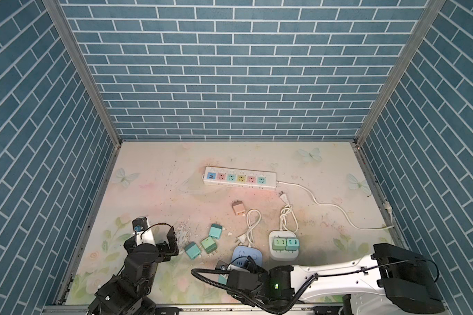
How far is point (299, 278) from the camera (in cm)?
53.7
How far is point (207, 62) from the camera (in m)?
0.962
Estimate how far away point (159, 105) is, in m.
1.119
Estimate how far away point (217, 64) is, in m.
0.969
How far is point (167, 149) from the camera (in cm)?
122.5
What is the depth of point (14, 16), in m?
0.668
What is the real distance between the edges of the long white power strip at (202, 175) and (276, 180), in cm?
31.0
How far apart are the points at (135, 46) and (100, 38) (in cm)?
11.8
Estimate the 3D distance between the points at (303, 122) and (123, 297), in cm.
99.0
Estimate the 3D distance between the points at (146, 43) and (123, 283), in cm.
78.0
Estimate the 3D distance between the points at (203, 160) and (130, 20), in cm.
59.8
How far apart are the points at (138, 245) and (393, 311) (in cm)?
57.0
